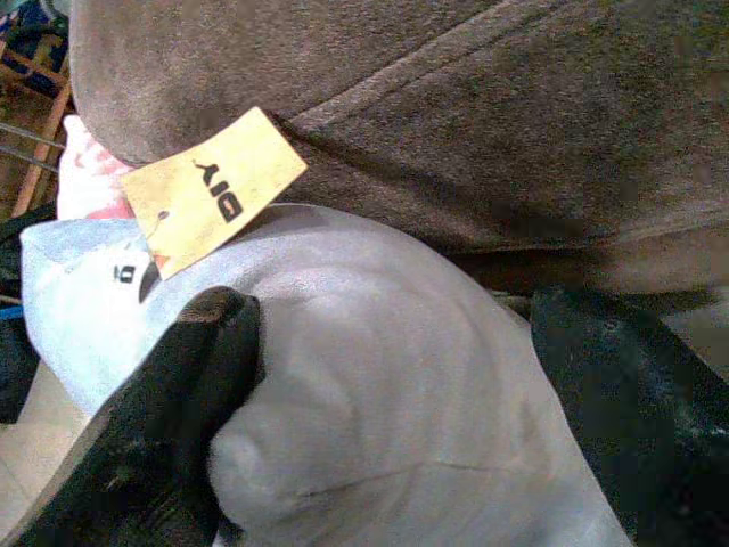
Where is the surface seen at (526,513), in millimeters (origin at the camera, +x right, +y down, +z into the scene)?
(43, 64, 119)

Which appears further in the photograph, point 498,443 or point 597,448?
point 498,443

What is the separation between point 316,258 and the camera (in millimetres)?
120

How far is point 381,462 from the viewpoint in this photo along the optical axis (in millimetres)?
79

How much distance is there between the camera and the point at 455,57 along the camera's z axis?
118 mm

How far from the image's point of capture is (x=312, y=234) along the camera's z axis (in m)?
0.13

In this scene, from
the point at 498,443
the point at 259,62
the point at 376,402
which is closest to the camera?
the point at 376,402

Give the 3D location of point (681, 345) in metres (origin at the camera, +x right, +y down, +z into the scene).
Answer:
(0.049, 0.012, 0.070)

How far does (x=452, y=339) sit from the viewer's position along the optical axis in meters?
0.11

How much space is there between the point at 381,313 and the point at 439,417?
2.5 cm

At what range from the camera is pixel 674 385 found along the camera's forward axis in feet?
0.21

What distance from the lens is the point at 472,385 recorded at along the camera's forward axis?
107 millimetres

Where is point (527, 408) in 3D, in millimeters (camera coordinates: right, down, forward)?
(42, 36, 118)

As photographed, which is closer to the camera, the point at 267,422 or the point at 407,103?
the point at 267,422

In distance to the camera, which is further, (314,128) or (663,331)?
(314,128)

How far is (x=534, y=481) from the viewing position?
0.12 m

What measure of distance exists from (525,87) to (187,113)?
119mm

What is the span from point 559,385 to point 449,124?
79 millimetres

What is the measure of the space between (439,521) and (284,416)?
0.05m

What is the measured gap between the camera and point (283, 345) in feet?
0.29

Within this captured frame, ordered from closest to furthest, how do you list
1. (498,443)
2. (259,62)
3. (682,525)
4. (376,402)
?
1. (682,525)
2. (376,402)
3. (498,443)
4. (259,62)

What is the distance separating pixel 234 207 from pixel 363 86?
0.05 metres

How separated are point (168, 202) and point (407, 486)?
0.369 feet
